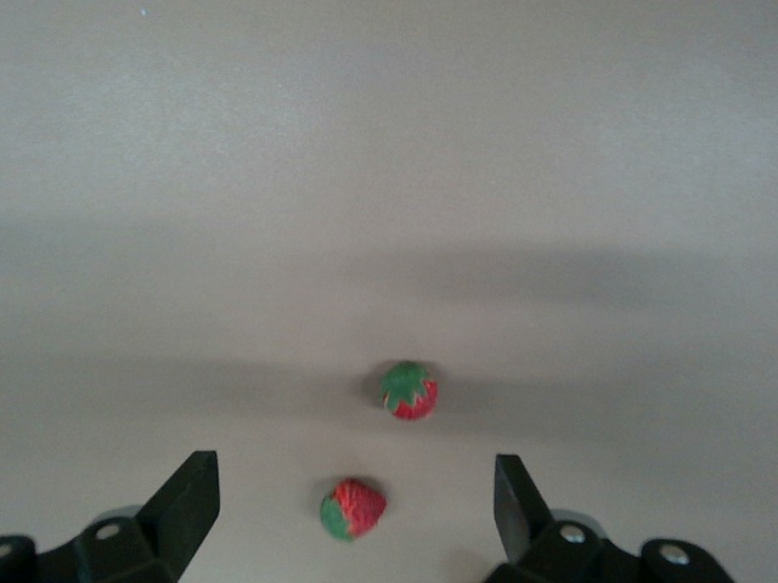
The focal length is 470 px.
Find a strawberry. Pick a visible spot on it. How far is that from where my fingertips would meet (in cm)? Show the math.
Where the fingertips would meet: pixel (361, 464), depth ≈ 16.4 cm
Strawberry: pixel (409, 389), depth ≈ 24.7 cm
Forward = object depth − fingertip depth = 24.7 − 16.4 = 8.3 cm
Right of the fingertips ≈ 2.0 cm
Down from the fingertips ≈ -0.9 cm
Total distance = √(forward² + right² + down²) = √(8.3² + 2.0² + (-0.9)²) = 8.6 cm
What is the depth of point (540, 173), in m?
0.242
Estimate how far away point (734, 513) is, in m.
0.289
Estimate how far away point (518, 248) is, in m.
0.251
